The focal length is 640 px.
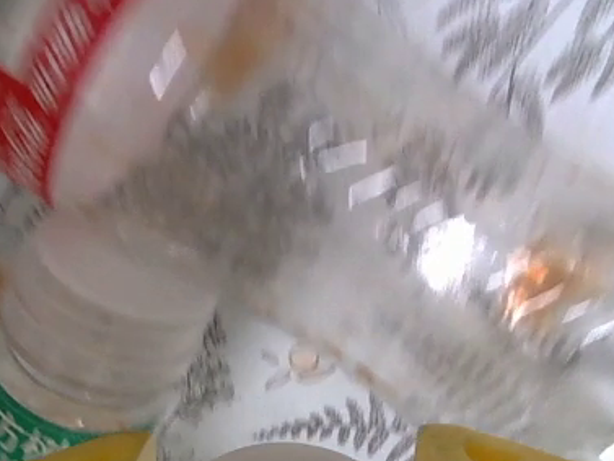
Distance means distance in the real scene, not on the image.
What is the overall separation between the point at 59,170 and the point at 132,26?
0.084 ft

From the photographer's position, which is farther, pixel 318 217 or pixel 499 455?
pixel 318 217

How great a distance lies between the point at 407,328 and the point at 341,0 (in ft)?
0.250

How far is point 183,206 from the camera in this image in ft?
0.497

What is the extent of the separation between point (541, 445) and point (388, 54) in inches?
4.01

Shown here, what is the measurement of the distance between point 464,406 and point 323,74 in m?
0.087

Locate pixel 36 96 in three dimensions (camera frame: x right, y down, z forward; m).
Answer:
(-0.036, -0.018, 0.083)

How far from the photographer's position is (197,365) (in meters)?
0.164

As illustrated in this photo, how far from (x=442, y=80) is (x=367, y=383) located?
7.5 centimetres

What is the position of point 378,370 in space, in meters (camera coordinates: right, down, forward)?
(0.018, 0.035, 0.158)

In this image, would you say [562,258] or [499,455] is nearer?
[499,455]

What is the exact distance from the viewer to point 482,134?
13.8 centimetres

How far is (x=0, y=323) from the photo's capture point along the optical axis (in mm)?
121

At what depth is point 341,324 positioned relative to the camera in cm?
15.6

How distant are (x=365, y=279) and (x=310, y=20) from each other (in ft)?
0.197

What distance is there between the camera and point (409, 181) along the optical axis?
0.143m

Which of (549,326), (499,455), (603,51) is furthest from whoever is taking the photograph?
(549,326)

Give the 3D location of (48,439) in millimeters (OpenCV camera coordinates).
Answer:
(-48, 39, 116)

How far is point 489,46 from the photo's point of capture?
0.132m

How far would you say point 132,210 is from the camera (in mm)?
153

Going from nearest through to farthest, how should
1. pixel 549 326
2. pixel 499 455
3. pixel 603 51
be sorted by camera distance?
1. pixel 499 455
2. pixel 603 51
3. pixel 549 326

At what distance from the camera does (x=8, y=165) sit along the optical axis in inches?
3.75
